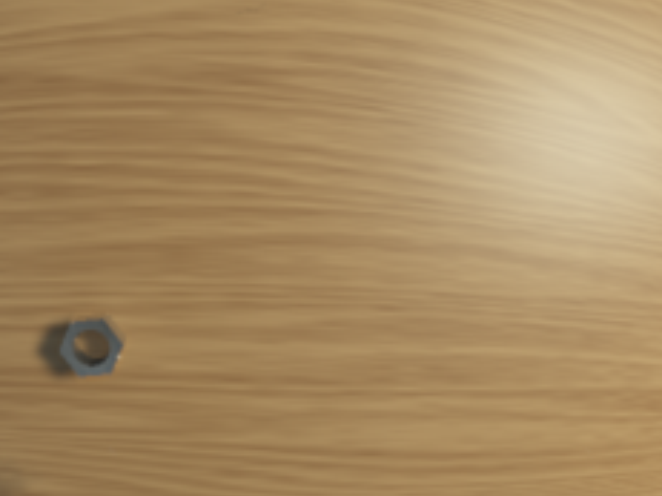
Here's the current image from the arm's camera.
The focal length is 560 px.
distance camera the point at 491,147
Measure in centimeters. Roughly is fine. It's roughly 21 centimeters from the lens.
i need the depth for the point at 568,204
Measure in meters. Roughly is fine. 0.22 meters.
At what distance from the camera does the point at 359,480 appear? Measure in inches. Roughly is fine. It's 8 inches away.
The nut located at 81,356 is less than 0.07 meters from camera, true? no
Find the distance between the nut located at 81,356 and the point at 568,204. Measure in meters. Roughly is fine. Roughly 0.20 meters.
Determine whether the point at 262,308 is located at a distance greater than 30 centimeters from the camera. no
